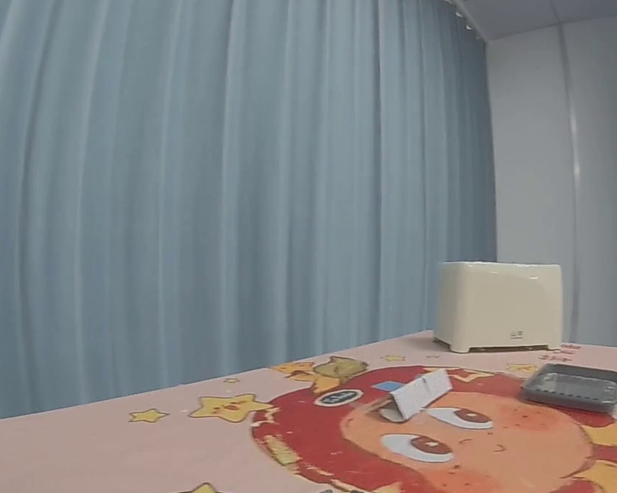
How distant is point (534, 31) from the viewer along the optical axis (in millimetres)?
2529

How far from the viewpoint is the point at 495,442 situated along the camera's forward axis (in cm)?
25.1

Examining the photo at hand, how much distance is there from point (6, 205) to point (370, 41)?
4.842 feet

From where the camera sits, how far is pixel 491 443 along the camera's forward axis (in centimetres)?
25.0

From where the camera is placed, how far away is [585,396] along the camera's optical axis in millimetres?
313

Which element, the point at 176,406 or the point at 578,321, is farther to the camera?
the point at 578,321

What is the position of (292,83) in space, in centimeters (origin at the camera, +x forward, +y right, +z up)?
(122.4, -5.4, 53.8)

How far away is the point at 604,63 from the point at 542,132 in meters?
0.693

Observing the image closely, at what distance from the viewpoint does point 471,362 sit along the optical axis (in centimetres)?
52.5

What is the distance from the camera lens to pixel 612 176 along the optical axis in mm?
2090

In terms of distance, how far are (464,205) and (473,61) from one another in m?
1.188

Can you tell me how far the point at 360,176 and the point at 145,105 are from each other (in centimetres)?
83.2

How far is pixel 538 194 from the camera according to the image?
2.461 metres

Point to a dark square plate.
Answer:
(575, 387)

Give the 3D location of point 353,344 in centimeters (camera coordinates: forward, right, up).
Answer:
(140.2, 17.0, -37.2)

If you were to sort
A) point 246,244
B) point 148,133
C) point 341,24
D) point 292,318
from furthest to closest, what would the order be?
point 341,24 > point 292,318 > point 246,244 > point 148,133

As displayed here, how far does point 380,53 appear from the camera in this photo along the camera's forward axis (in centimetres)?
160.9

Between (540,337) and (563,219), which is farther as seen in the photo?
(563,219)

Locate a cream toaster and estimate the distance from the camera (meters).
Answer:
[499,303], 0.605 meters
